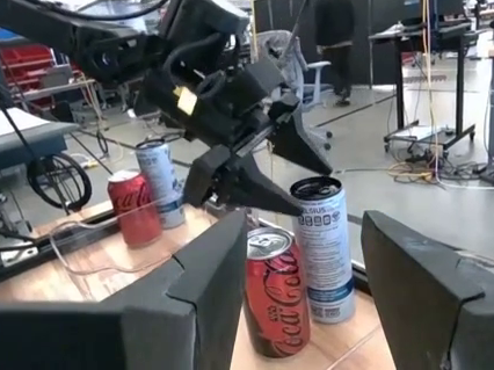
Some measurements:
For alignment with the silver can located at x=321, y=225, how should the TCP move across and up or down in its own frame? 0.040 meters to the right / 0.131 meters down
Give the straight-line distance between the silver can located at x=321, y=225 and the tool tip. approximately 0.265 meters
